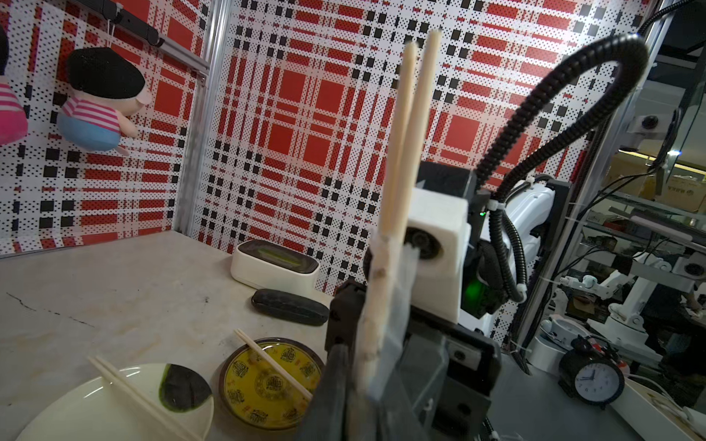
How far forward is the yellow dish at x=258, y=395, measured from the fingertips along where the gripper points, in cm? ~13.1 cm.
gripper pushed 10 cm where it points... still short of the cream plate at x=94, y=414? Nope.
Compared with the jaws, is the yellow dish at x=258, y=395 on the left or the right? Left.
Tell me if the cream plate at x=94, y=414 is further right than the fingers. Nope.
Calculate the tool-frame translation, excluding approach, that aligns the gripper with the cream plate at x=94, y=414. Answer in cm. 26.9 cm left / 19.5 cm down.
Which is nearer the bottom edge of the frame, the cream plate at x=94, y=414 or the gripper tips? The cream plate at x=94, y=414.
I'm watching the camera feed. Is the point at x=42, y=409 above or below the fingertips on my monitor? Below.
